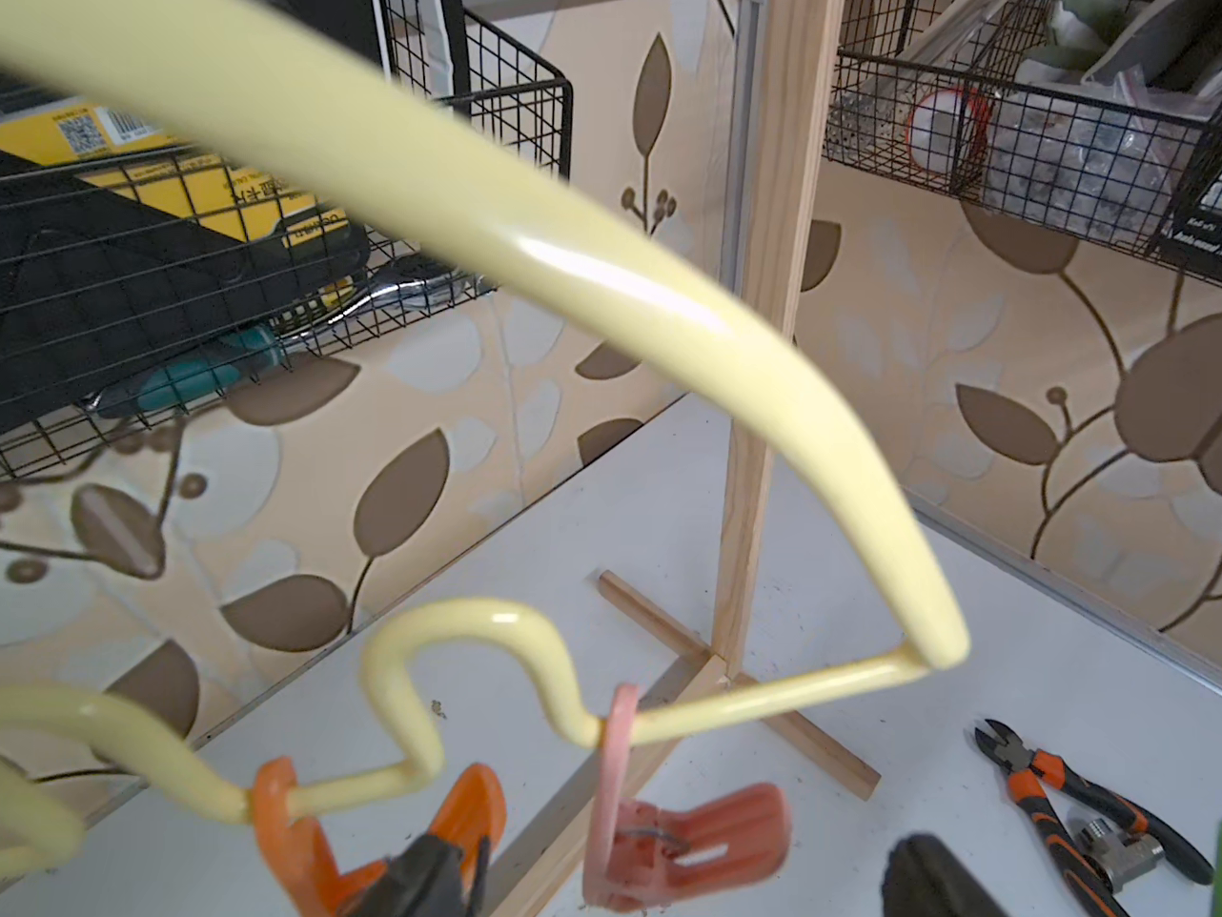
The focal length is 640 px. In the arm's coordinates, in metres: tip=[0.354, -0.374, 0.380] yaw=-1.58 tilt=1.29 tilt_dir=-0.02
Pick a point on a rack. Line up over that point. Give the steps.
Rack: at (1154, 163)
Where the gripper would land: below the picture
Offset right in the picture ≈ 0.243 m
Offset up in the picture ≈ 0.318 m
Picture right, in the arm's axes = (cos(yaw), sin(yaw)) = (cos(-1.58), sin(-1.58)) = (-0.009, -1.000)
Picture up, in the arm's axes = (-sin(yaw), cos(yaw)) = (1.000, -0.009)
Move = offset right × picture right + offset up × picture up = 0.243 × (-0.009, -1.000) + 0.318 × (1.000, -0.009) = (0.316, -0.246) m
Goal = tip + move = (0.354, -0.374) + (0.316, -0.246) = (0.670, -0.620) m
Length of the move = √(0.316² + (-0.246)²) = 0.400 m
Already lined up (within 0.02 m)? 0.400 ≥ 0.02, so no
